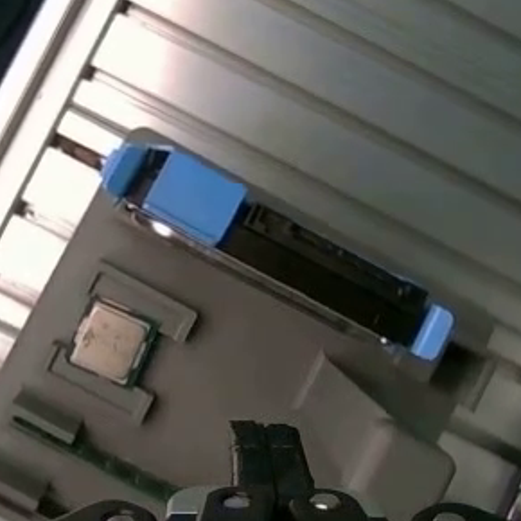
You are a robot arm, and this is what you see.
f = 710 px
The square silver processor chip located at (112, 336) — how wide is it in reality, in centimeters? It measures about 3.5 cm.
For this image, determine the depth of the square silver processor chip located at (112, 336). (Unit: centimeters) Approximately 35.0 cm.
